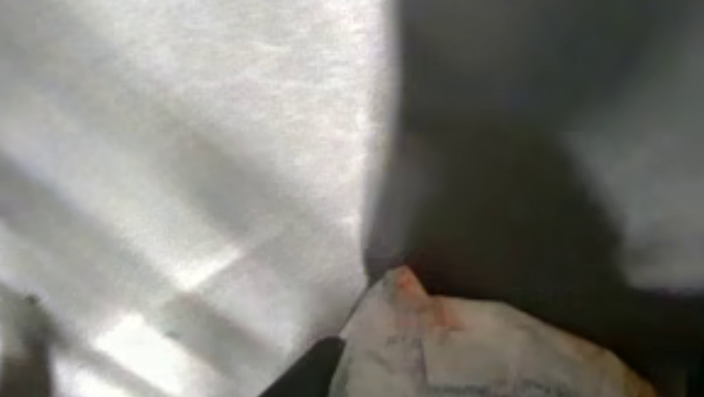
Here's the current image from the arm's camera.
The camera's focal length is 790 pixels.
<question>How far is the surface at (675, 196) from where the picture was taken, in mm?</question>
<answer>75</answer>
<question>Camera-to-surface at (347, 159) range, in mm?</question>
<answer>87</answer>
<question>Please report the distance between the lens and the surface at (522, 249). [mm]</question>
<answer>87</answer>
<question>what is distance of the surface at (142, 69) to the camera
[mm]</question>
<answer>88</answer>
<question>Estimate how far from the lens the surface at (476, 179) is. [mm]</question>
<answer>83</answer>
